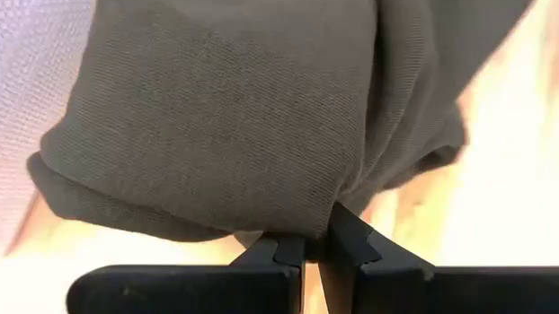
The scene depth at the olive garment at pixel [298, 217] is 8 cm.
The depth of point [434, 172] is 26 cm.
Depth-wise, point [170, 256] exceeds point [358, 239] by 15 cm.
Comparing point [319, 29] with point [432, 252], the object at greater depth is point [432, 252].
